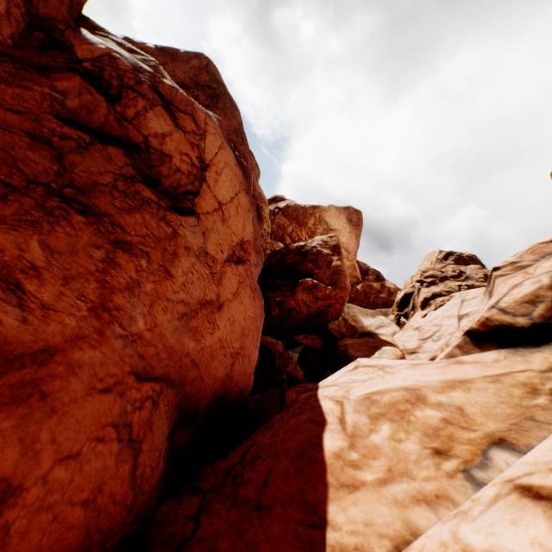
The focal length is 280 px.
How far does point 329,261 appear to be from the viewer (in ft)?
99.4

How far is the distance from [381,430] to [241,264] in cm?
867

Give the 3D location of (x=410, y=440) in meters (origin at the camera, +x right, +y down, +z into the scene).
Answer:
(2.74, 3.33, 5.59)

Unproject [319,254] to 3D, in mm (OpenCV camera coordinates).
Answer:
(4855, -2452, 30766)

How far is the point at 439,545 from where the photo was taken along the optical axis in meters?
3.32

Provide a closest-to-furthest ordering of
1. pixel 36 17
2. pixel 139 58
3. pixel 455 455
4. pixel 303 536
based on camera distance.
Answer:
pixel 303 536 < pixel 455 455 < pixel 36 17 < pixel 139 58

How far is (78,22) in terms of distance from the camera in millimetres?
11305

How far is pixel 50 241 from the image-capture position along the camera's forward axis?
5.19m

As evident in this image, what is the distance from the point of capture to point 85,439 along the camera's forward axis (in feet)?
14.1

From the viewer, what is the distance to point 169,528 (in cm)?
592

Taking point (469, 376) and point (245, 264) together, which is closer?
point (469, 376)

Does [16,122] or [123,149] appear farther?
[123,149]

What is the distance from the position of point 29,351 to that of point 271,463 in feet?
16.7

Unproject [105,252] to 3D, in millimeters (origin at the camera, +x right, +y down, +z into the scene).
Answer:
(-3833, -534, 6211)

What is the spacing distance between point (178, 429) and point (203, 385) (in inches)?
54.4

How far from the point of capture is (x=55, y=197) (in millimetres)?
5973

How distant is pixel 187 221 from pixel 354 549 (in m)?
9.43

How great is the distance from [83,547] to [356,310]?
33232 millimetres

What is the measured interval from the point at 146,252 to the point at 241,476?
19.5 feet

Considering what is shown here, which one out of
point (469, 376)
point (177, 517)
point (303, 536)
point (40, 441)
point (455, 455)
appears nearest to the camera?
point (40, 441)

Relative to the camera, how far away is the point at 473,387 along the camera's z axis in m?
6.21

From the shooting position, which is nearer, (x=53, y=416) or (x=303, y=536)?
(x=53, y=416)

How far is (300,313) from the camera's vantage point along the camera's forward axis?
28156 mm
